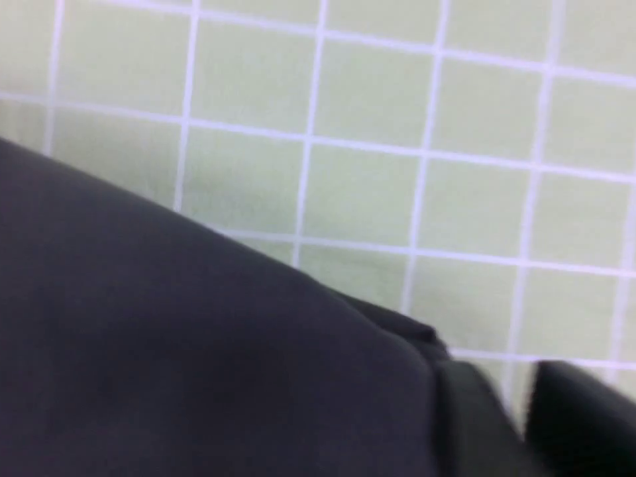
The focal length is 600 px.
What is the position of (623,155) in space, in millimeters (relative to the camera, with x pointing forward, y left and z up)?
(257, -126, 34)

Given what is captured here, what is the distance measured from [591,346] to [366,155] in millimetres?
126

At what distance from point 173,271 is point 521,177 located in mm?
147

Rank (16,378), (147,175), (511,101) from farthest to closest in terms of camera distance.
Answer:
(511,101) > (147,175) > (16,378)

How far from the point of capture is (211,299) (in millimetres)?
185

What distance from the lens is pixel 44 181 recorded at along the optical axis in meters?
0.18

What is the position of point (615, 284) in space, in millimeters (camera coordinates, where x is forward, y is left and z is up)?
(261, -125, -20)

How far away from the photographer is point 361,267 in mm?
238

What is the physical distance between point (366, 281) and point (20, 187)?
0.13 m

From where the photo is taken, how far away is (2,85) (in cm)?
20.7

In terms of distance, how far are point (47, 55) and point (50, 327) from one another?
9.8 centimetres

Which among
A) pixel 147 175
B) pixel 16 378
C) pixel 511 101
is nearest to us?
pixel 16 378

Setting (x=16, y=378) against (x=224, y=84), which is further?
(x=224, y=84)

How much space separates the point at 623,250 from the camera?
26.0 cm

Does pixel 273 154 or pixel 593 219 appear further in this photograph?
pixel 593 219

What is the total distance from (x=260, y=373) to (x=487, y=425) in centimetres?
10.6

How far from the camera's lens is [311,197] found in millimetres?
232

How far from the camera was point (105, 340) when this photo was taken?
7.02 inches

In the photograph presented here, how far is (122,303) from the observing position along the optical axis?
7.10 inches

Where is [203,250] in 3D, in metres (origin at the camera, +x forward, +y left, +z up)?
(0.188, 0.036, -0.004)

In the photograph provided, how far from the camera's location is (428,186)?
9.50 inches

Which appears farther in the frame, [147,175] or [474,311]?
[474,311]

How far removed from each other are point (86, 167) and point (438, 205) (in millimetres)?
135
